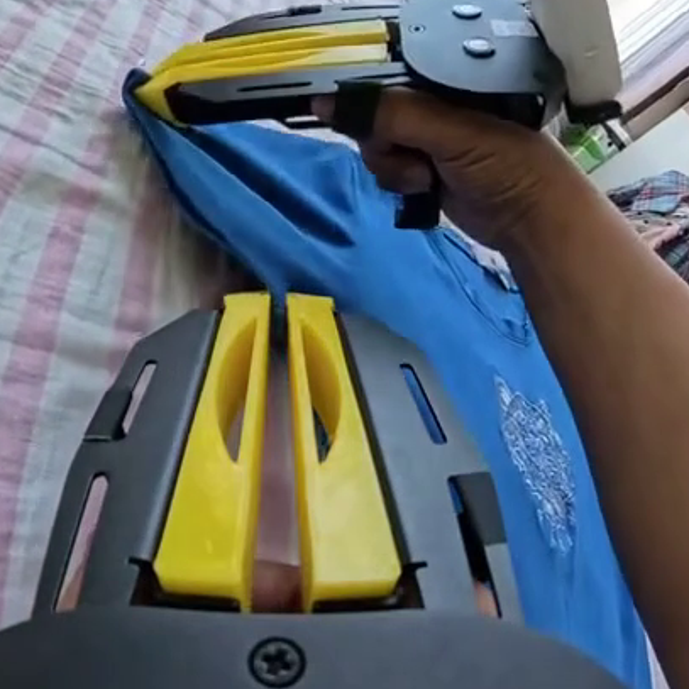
1. What's the camera depth reading for the point at (11, 574)? In mm, please.
Judging by eye, the point at (11, 574) is 126 millimeters from the camera.
2. The point at (661, 75) or the point at (55, 295), farther from camera?
Between the point at (661, 75) and the point at (55, 295), the one lying at greater depth is the point at (661, 75).
3. Tell me how far into the scene the point at (171, 43) sits, measured from the camera. In mm, please.
Seen from the camera, the point at (171, 43) lies at a depth of 324 millimeters.
